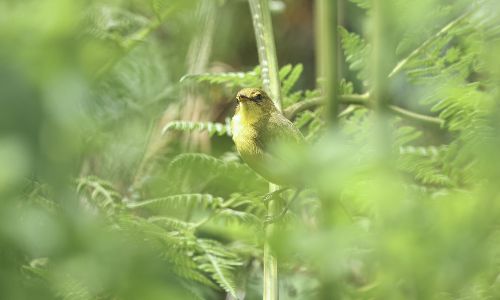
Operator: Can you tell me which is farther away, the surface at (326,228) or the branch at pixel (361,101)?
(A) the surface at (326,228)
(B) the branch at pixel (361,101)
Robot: B
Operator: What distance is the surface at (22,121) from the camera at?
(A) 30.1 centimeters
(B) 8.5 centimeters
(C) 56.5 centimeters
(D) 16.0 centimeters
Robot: A
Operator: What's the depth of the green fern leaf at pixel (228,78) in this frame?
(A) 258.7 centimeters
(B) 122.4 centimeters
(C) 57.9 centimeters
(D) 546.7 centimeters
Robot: C
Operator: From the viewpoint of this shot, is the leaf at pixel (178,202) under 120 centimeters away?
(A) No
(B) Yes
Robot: B
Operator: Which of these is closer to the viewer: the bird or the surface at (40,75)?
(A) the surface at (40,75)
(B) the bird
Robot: A
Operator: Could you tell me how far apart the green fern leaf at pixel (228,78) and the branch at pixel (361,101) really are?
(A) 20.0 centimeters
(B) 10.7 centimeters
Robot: B
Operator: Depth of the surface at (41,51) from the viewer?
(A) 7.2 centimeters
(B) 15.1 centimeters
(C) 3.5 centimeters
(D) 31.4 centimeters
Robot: D
